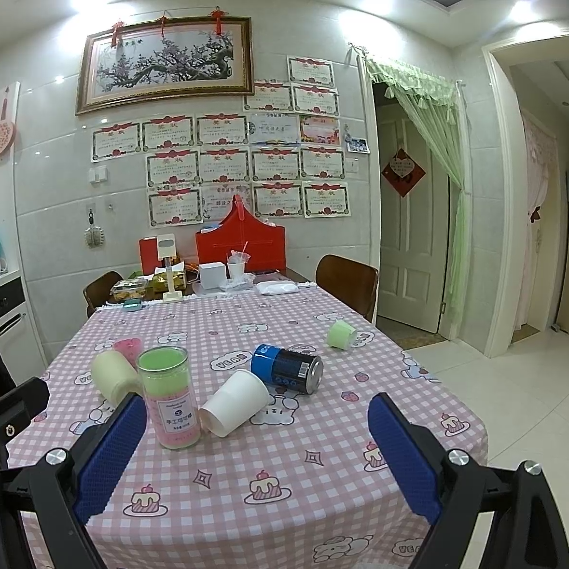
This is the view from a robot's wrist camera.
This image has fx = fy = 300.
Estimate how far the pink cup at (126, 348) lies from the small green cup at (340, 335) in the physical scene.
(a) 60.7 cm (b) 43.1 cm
(b)
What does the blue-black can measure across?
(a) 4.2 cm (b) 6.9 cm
(b)
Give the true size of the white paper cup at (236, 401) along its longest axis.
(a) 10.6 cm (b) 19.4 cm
(a)
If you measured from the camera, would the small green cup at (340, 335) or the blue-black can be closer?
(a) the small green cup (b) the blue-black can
(b)
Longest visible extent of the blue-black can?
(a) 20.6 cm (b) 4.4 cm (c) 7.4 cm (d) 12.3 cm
(d)
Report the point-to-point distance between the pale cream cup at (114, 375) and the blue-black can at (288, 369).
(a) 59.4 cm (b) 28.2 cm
(b)
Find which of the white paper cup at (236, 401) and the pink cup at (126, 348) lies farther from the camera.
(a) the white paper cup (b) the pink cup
(b)
